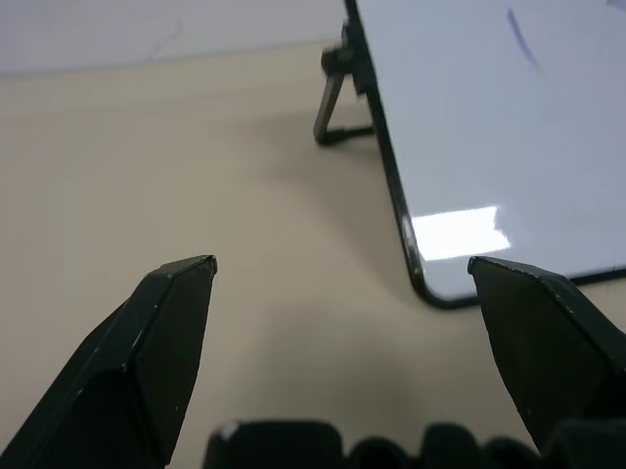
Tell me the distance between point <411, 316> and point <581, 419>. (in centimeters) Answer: 8.7 centimeters
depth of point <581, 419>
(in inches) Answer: 2.5 inches
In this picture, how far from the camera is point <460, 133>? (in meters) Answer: 0.161 meters
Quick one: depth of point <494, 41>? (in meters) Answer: 0.170 meters
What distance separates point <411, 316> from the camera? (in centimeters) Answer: 15.1 centimeters
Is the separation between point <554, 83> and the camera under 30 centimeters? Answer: Yes
